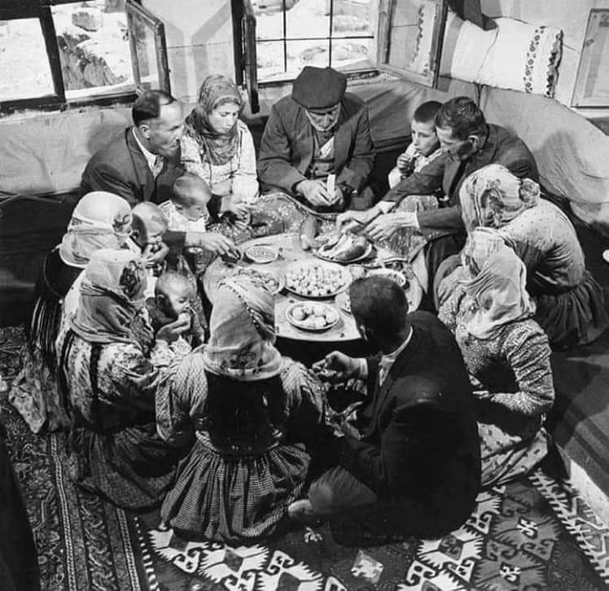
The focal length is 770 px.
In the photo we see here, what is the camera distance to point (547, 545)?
3596 millimetres

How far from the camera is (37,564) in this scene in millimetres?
3498

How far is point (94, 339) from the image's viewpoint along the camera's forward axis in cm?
340

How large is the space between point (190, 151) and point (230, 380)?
6.72 ft

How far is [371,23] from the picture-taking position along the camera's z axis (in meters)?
6.60

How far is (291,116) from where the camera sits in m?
5.20

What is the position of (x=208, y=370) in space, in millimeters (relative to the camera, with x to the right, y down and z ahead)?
(-398, 311, 3191)

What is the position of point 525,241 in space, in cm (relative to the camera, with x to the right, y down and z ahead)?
(109, -27, 381)

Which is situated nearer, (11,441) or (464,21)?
(11,441)

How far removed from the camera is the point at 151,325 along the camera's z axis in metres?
3.74

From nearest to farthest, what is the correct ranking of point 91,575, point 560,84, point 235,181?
1. point 91,575
2. point 235,181
3. point 560,84

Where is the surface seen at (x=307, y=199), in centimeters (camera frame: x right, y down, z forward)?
(2, -64, 514)

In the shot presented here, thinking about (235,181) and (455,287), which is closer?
(455,287)

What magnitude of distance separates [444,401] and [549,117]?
11.4 feet

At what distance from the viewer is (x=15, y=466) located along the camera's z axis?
4.01 metres

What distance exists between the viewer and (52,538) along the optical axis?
143 inches

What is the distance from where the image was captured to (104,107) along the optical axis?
563 centimetres

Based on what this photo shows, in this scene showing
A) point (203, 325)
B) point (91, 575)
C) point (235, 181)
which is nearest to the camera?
point (91, 575)

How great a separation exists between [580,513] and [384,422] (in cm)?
124

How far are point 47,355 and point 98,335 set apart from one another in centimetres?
66

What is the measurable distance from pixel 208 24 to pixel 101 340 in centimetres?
341

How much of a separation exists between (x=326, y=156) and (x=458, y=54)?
1911mm

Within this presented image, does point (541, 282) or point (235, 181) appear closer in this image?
point (541, 282)
